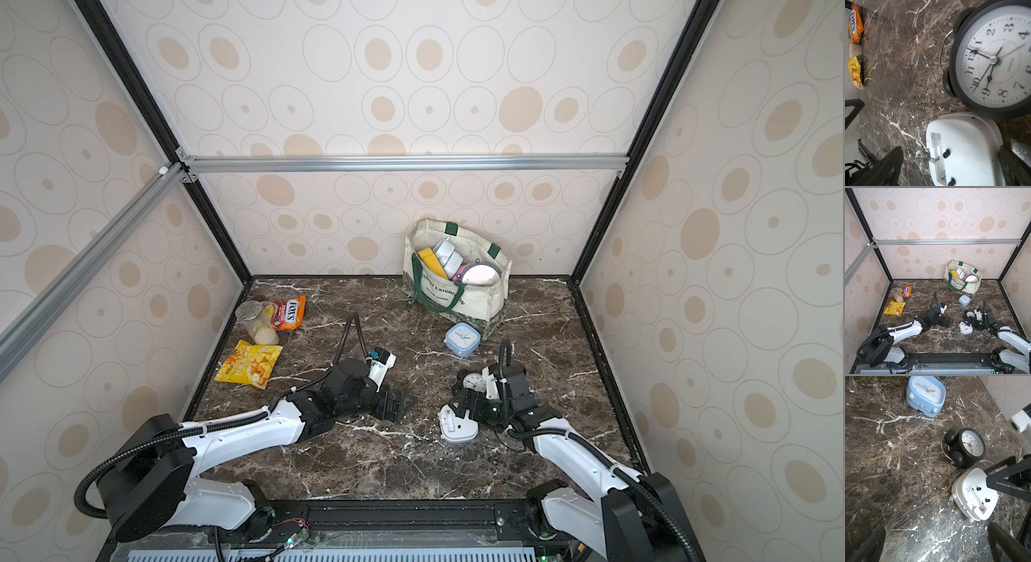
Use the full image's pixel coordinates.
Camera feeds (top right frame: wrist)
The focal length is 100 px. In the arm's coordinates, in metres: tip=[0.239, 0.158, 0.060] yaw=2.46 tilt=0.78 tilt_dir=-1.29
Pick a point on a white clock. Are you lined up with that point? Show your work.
White clock: at (964, 145)
Spot straight below the gripper: (959, 145)
Gap right in the picture ~ 0.006 m
Gap up in the picture ~ 0.002 m
Picture right, in the arm's axes = (cos(yaw), sin(yaw)) = (cos(2.46), sin(2.46)) = (-0.777, 0.630)
Picture up, in the arm's axes = (-sin(yaw), cos(yaw)) = (-0.630, -0.777)
Move = gap right * picture right + gap up * picture up = 0.006 * (-0.777, 0.630) + 0.002 * (-0.630, -0.777) = (-0.006, 0.002) m
Target = tip + move = (0.239, 0.158) + (-0.006, 0.002) = (0.233, 0.160) m
Distance to move = sqrt((-0.006)**2 + 0.002**2) = 0.006 m
Lined up (within 0.02 m)? 0.006 < 0.02, so yes
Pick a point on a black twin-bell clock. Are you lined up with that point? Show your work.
Black twin-bell clock: at (1009, 59)
Spot straight below the gripper: (959, 145)
Gap right in the picture ~ 0.043 m
Gap up in the picture ~ 0.074 m
Picture right, in the arm's axes = (cos(yaw), sin(yaw)) = (cos(2.46), sin(2.46)) = (-0.777, 0.630)
Picture up, in the arm's axes = (-sin(yaw), cos(yaw)) = (-0.630, -0.777)
Move = gap right * picture right + gap up * picture up = 0.043 * (-0.777, 0.630) + 0.074 * (-0.630, -0.777) = (-0.080, -0.030) m
Target = tip + move = (0.239, 0.158) + (-0.080, -0.030) = (0.159, 0.128) m
Distance to move = sqrt((-0.080)**2 + (-0.030)**2) = 0.085 m
Lined up (within 0.02 m)? 0.085 >= 0.02, so no
